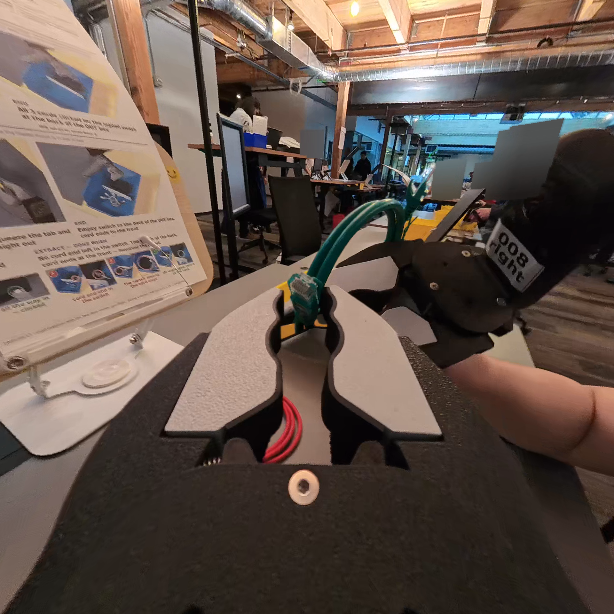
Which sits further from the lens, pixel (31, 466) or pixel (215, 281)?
pixel (215, 281)
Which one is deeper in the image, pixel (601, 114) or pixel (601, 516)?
pixel (601, 114)
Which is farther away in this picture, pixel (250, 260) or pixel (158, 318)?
pixel (250, 260)
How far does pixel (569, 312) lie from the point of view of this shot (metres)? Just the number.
2.4
